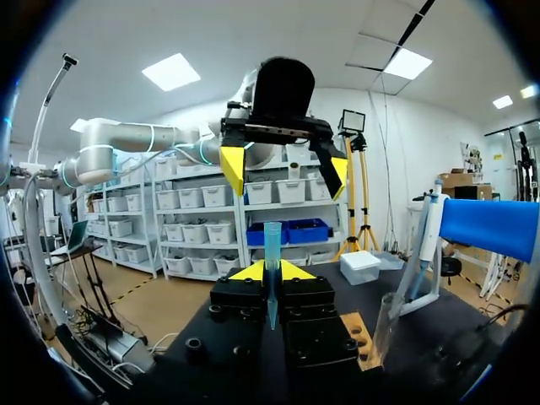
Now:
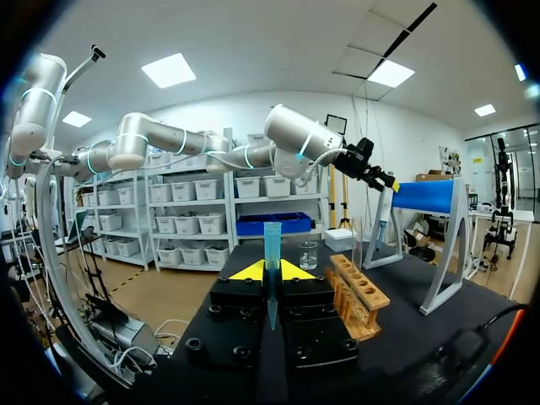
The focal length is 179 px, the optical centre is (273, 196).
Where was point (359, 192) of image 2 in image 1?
[380, 196]
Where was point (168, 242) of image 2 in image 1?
[178, 250]
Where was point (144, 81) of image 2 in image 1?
[147, 85]
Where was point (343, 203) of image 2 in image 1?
[364, 209]
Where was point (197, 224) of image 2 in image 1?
[206, 232]
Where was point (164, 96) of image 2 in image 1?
[171, 99]
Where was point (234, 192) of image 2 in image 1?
[243, 199]
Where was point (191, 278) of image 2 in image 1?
[200, 288]
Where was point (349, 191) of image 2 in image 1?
[370, 195]
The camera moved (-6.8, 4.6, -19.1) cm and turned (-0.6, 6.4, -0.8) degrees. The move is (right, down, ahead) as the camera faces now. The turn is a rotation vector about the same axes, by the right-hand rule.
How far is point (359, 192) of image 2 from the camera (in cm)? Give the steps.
Same point in image 1: (380, 196)
Lens distortion: too large to triangulate
Depth ≈ 256.2 cm
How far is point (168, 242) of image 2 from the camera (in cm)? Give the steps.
Same point in image 1: (178, 250)
Lens distortion: too large to triangulate
Depth ≈ 232.5 cm
